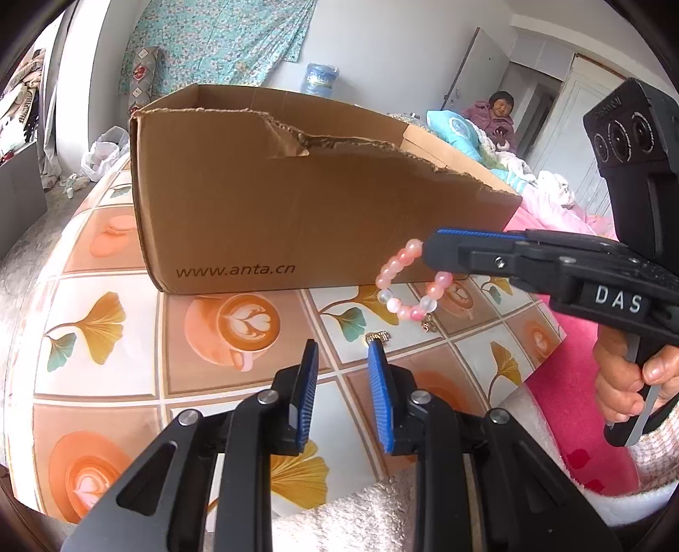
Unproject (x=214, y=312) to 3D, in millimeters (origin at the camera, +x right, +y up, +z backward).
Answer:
(-78, -17, -149)

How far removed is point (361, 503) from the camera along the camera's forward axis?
0.317 feet

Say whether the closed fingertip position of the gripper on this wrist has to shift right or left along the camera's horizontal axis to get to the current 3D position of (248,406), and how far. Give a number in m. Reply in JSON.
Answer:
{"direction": "left", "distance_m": 0.029}

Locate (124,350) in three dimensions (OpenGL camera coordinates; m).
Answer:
(-0.121, -0.037, -0.108)

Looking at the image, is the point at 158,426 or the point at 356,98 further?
the point at 356,98

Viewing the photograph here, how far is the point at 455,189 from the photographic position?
15.9 centimetres

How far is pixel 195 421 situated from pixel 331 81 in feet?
7.00

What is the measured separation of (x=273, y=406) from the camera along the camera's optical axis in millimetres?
76

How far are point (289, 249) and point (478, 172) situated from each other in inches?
8.90

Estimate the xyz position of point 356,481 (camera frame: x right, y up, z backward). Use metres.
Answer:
(0.009, -0.098, -0.104)

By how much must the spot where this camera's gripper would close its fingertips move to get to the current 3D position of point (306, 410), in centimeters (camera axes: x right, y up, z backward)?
(-1.1, -0.9, 4.7)

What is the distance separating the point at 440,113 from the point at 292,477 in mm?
1097

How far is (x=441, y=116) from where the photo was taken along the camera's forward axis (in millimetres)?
777

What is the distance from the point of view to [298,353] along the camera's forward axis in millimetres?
149

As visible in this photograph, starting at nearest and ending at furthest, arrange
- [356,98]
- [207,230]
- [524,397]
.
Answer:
1. [207,230]
2. [524,397]
3. [356,98]

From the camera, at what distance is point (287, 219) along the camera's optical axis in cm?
13.6

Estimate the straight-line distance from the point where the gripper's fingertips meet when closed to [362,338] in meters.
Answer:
0.04

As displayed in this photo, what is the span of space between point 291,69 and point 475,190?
211.9 centimetres

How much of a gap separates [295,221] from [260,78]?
206.4cm

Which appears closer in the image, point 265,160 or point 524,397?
point 265,160

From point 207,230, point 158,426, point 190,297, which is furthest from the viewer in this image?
point 190,297

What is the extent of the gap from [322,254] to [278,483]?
0.14 metres

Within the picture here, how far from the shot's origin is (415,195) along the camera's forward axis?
0.499 ft

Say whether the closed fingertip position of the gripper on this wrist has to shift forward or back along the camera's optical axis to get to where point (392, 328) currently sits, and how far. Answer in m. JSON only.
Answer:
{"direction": "forward", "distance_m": 0.055}

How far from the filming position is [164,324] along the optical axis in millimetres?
131

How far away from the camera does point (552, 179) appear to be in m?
0.72

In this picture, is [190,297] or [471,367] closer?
[190,297]
